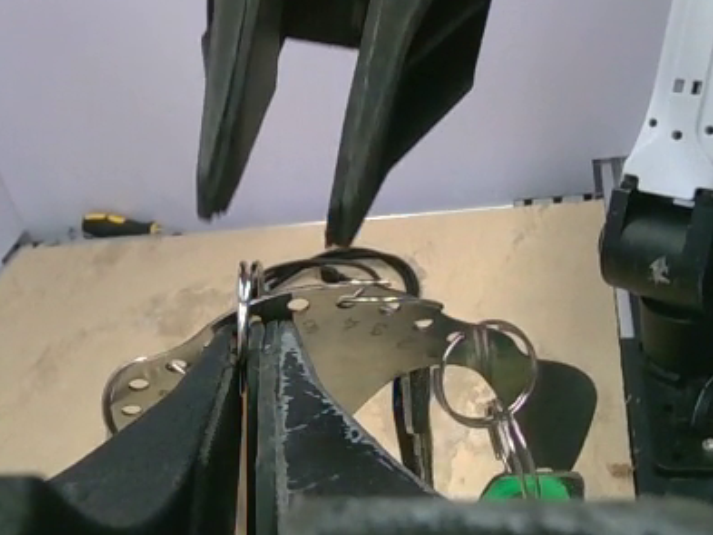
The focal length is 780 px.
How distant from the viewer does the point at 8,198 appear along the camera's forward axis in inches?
39.67

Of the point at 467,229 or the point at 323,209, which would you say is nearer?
the point at 467,229

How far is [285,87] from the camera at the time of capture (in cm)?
83.0

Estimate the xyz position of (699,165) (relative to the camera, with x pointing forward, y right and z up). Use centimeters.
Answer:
(46.4, 19.9, 6.0)

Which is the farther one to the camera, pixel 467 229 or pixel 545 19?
pixel 467 229

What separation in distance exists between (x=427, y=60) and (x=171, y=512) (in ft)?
0.455

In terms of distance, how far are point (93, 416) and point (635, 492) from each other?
44.0cm

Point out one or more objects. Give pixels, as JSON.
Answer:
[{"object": "smaller split ring", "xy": [481, 374]}, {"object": "keyring", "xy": [245, 289]}, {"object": "perforated metal plate", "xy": [363, 327]}]

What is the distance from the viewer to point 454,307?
69.4 cm

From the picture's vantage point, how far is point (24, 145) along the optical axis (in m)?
0.954

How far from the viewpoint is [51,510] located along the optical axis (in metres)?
0.039

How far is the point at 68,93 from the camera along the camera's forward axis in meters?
0.892

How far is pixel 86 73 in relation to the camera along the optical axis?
2.854ft

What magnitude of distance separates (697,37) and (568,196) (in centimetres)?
37.7

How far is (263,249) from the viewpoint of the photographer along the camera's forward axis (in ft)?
2.778

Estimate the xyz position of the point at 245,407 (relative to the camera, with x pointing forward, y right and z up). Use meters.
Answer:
(0.129, -0.018, -0.023)

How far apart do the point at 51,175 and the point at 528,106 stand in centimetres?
59.9

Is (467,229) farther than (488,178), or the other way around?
(488,178)
